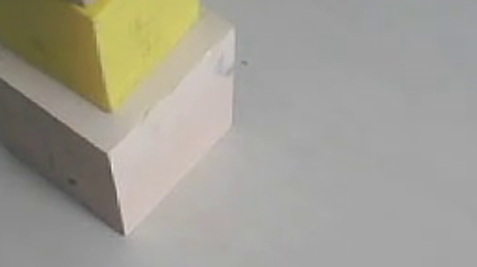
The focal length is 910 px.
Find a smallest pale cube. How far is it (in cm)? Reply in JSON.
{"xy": [119, 160], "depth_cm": 36.9}
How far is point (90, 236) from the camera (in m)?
0.428
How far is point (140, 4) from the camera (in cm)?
33.3
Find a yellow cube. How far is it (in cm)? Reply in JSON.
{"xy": [103, 47], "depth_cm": 32.7}
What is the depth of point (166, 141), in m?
0.397
